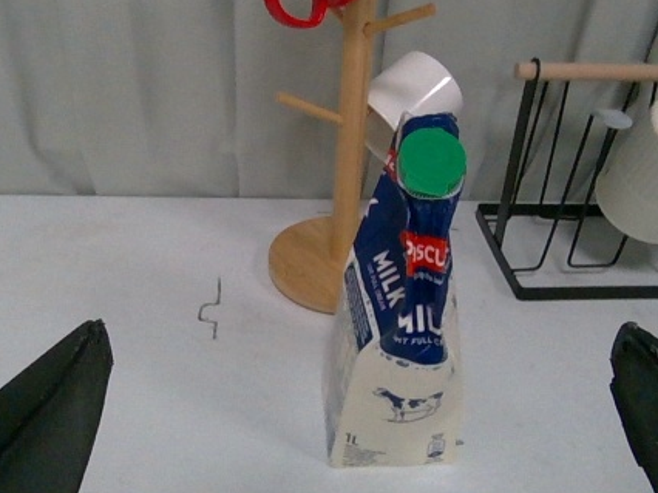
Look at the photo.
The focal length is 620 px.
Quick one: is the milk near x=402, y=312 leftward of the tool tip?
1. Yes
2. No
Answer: 2
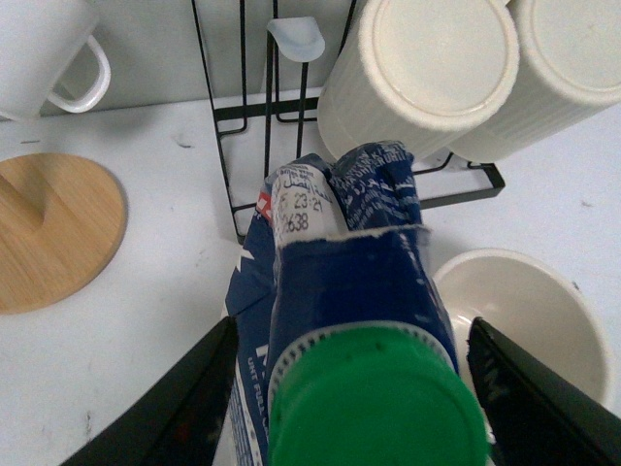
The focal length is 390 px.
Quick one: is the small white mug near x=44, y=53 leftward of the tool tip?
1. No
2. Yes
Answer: 2
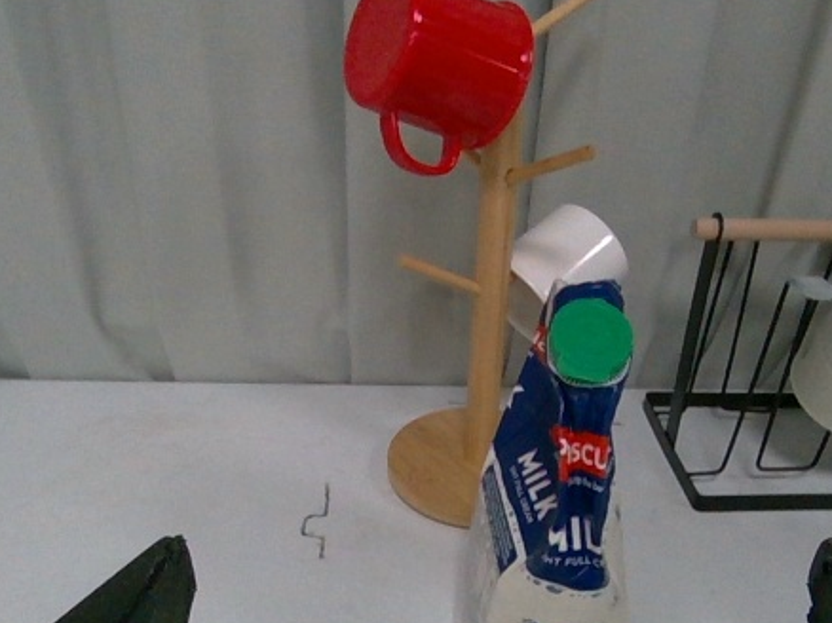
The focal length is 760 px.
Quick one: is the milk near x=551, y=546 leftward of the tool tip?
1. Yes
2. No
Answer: 2
